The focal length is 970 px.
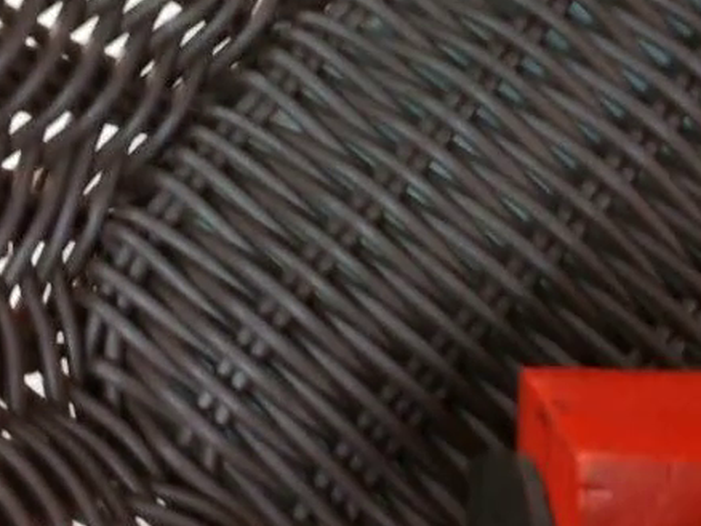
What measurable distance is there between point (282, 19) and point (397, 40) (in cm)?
1.9

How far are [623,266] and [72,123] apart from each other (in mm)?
85

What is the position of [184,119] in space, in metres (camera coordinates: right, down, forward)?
(-0.026, -0.023, 0.153)

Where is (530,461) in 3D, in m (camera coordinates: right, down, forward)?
(0.021, 0.023, 0.113)

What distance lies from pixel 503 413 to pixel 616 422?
0.044 meters

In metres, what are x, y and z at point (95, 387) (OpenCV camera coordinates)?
(-0.039, 0.019, 0.152)

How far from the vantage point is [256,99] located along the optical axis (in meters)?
0.154

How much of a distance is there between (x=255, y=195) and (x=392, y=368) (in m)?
0.034

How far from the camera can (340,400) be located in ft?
0.486

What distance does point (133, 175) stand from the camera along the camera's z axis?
0.503 ft

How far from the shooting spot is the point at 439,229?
0.491 ft

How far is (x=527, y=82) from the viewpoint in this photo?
0.498 ft

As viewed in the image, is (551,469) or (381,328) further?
(381,328)

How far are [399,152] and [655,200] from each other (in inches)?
1.58

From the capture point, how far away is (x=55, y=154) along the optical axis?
145 mm

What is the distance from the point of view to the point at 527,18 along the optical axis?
0.154 metres

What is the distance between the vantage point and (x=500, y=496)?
0.102m

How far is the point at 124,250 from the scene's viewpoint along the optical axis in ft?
0.499

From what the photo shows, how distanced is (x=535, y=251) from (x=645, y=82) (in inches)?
1.26

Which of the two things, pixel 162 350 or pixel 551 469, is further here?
pixel 162 350

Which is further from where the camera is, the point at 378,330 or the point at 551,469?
the point at 378,330
